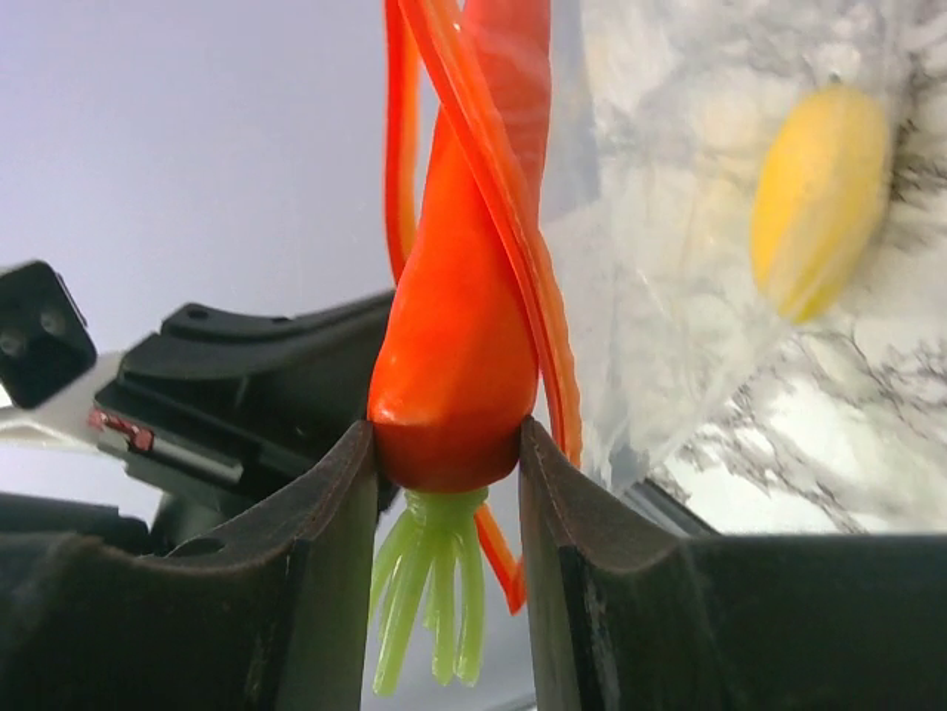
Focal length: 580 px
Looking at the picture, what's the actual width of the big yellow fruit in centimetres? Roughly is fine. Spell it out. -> Six centimetres.
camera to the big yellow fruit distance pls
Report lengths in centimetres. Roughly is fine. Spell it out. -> Twenty-seven centimetres.
